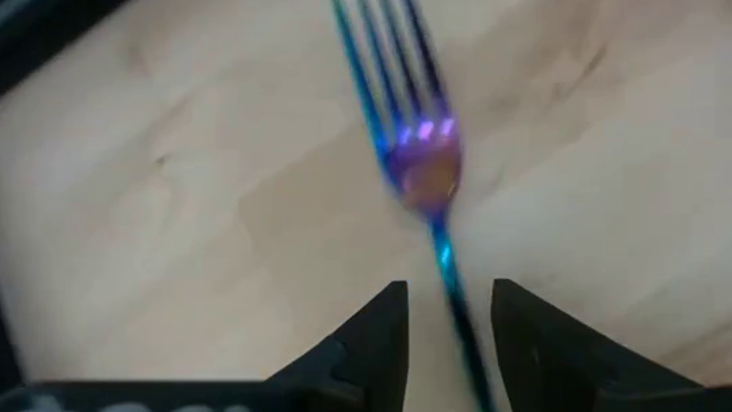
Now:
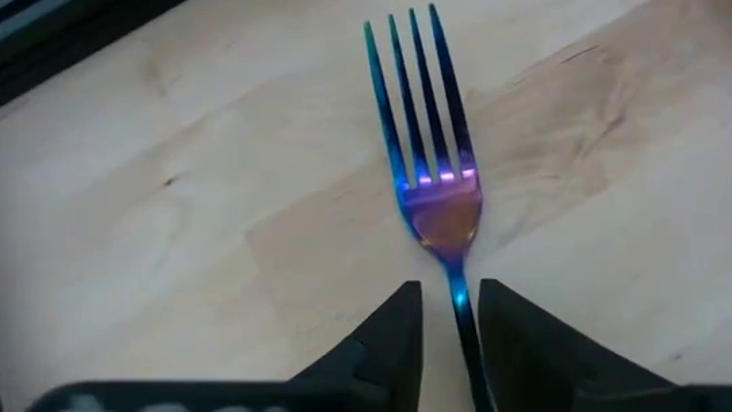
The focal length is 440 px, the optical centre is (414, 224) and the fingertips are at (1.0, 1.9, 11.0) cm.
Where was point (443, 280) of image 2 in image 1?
[428, 241]
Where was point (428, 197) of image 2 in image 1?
[408, 155]
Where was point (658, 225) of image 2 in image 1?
[640, 163]
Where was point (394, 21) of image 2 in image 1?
out of view
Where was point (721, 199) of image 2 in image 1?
[705, 132]
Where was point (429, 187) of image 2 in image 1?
[408, 147]
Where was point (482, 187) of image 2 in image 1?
[460, 140]
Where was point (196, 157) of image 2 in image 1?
[185, 135]
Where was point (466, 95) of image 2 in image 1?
[442, 49]
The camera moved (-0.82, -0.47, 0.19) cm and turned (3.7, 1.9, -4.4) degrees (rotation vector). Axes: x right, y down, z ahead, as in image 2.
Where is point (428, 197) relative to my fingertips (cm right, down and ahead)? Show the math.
In image 1: (408, 155)
Lens distortion: small
Without the rotation = (408, 155) rotated by (-3.7, -1.9, 4.4) degrees = (398, 183)
Parallax in x = 398 - 428 = -30 px
Pixels from centre = 398 - 414 = -16 px
Depth = (focal length * move right - pixels from centre * move ahead) / parallax = (440 * (-0.82) - (-16) * 0.19) / (-30) = (-360.8 - (-3.04)) / (-30) = -357.76 / (-30) = 11.9 cm
Right of the camera = (x - centre x) * depth / focal length = (428 - 414) * 11.9 / 440 = 0.4 cm
Down from the camera = (y - centre y) * depth / focal length = (197 - 224) * 11.9 / 440 = -0.7 cm
Offset = (right, down, depth) - fingertips = (0.4, -0.7, 11.9) - (1.0, 1.9, 11.0) = (-0.6, -2.6, 0.9) cm
Between the fingers? no
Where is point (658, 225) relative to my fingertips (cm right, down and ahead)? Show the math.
In image 1: (640, 163)
Lens distortion: small
Without the rotation = (640, 163) rotated by (-3.7, -1.9, 4.4) degrees = (624, 209)
Parallax in x = 624 - 658 = -34 px
Pixels from centre = 624 - 414 = 210 px
Depth = (focal length * move right - pixels from centre * move ahead) / parallax = (440 * (-0.82) - 210 * 0.19) / (-34) = (-360.8 - 39.9) / (-34) = -400.7 / (-34) = 11.8 cm
Right of the camera = (x - centre x) * depth / focal length = (658 - 414) * 11.8 / 440 = 6.5 cm
Down from the camera = (y - centre y) * depth / focal length = (225 - 224) * 11.8 / 440 = 0.0 cm
Offset = (right, down, depth) - fingertips = (6.5, 0.0, 11.8) - (1.0, 1.9, 11.0) = (5.5, -1.9, 0.8) cm
Between the fingers? no
